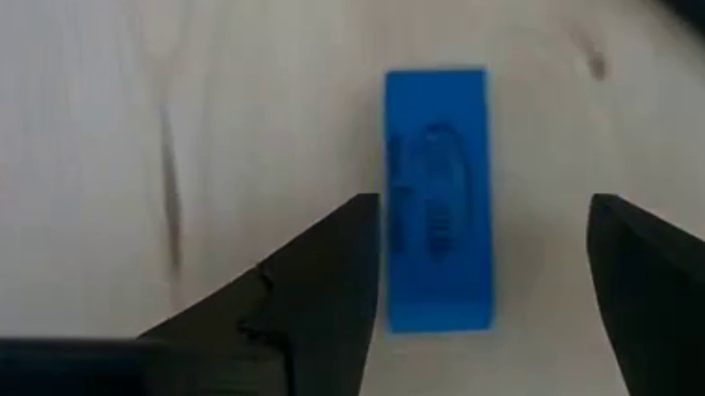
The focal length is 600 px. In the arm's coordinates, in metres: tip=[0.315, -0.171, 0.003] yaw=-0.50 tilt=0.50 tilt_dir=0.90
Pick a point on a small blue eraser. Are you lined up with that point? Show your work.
Small blue eraser: at (438, 123)
Going straight down, the gripper lands at: (464, 221)
Offset right in the image ≈ -0.004 m
Offset up in the image ≈ 0.018 m
Image right, in the arm's axes = (cos(yaw), sin(yaw)) = (cos(-0.50), sin(-0.50)) = (0.878, -0.479)
Image up, in the arm's axes = (-sin(yaw), cos(yaw)) = (0.479, 0.878)
Move = offset right × image right + offset up × image up = -0.004 × (0.878, -0.479) + 0.018 × (0.479, 0.878) = (0.005, 0.018) m
Goal = tip + move = (0.315, -0.171) + (0.005, 0.018) = (0.320, -0.153) m
Length of the move = √(0.005² + 0.018²) = 0.019 m
Lined up (within 0.02 m)? 0.019 < 0.02, so yes
